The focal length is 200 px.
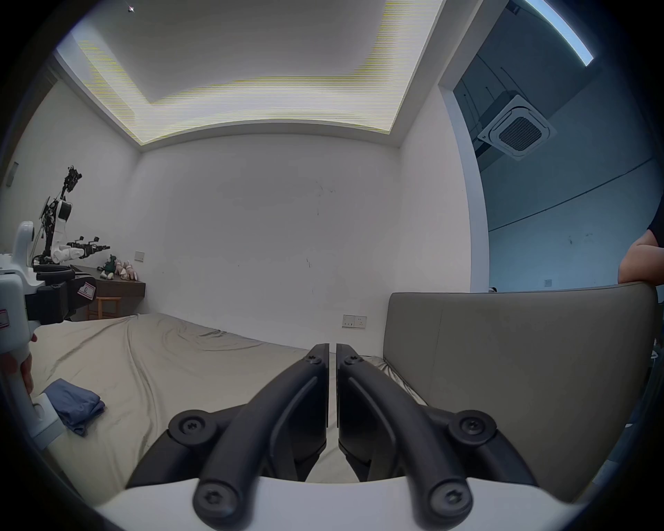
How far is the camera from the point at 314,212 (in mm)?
1527

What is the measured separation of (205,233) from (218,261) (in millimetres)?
300

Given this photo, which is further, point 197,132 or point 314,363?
point 197,132

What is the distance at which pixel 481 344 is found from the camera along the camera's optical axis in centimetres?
44.1

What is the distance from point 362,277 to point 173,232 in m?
1.771

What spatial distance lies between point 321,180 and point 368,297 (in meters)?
1.033

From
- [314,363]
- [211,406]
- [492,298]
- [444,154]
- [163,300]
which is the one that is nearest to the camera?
[314,363]

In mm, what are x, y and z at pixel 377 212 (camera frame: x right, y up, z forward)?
(371, 437, 1550)

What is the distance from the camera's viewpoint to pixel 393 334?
3.969 ft

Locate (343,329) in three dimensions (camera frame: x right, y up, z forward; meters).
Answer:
(0.088, -0.477, 1.432)

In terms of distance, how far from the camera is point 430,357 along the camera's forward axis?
0.710 m

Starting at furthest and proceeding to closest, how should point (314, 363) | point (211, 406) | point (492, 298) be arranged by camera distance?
point (211, 406)
point (492, 298)
point (314, 363)

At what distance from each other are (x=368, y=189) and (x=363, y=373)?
1.681m

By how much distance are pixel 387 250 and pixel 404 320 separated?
62.9cm

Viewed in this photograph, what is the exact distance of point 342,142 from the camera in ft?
5.354

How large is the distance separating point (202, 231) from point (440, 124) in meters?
1.963

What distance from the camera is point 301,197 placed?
1539mm

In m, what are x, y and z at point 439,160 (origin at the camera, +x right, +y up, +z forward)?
(0.619, 0.607, 0.924)

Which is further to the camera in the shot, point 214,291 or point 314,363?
point 214,291

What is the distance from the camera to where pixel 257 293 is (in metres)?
1.432

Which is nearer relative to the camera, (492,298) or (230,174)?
(492,298)

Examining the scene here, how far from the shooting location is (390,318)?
1.319 meters

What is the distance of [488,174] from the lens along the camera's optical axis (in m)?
4.763
